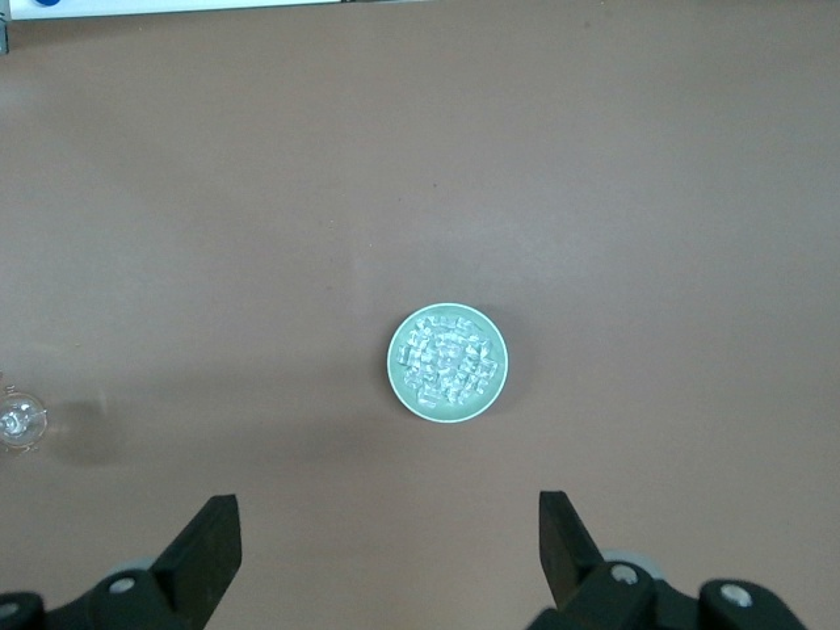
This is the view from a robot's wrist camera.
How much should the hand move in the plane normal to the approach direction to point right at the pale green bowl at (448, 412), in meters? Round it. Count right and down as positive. (+0.04, +0.10)
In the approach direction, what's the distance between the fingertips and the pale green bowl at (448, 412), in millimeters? 416
